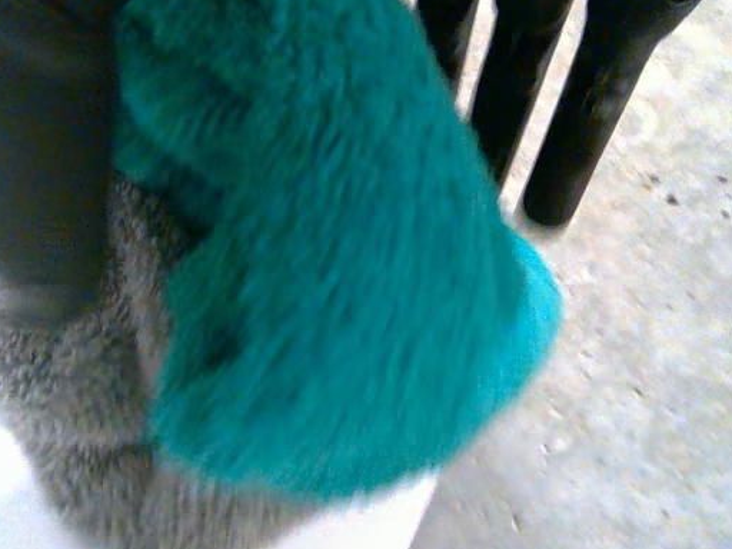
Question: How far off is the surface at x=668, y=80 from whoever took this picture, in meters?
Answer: around 0.481 m

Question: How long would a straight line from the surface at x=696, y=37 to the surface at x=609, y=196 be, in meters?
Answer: around 0.143 m

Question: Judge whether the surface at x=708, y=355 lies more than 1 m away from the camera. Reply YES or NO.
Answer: NO

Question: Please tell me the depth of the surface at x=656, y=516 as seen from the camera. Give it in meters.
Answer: around 0.507 m

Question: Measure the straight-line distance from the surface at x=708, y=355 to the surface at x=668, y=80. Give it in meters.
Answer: around 0.235 m

